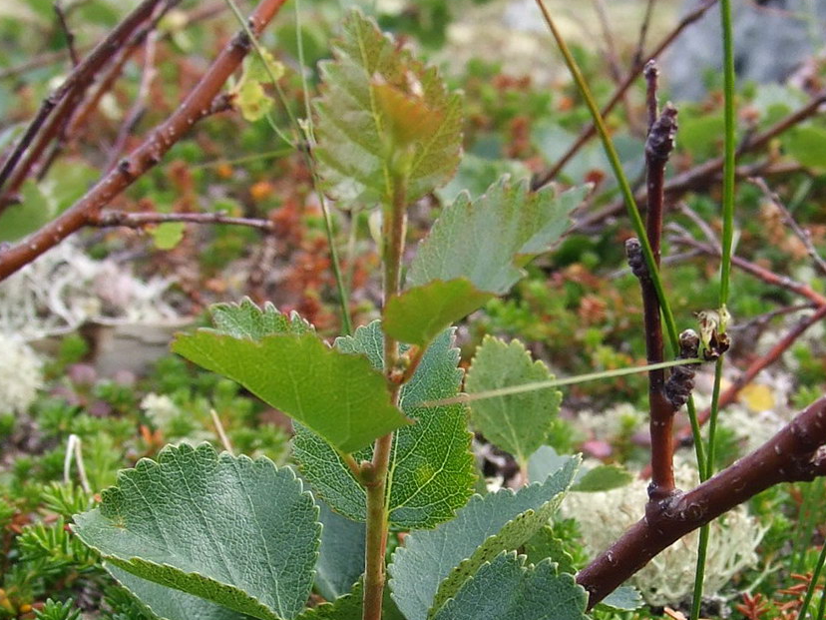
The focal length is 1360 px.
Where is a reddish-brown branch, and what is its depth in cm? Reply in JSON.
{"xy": [649, 292], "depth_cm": 21.4}
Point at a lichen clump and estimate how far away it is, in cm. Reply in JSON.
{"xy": [676, 557], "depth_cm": 30.9}
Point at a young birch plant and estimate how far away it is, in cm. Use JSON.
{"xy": [365, 486], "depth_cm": 21.1}
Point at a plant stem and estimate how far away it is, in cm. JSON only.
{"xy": [385, 442], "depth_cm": 20.7}
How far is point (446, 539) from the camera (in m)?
0.242
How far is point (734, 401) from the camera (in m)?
0.426
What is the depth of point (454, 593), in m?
0.221
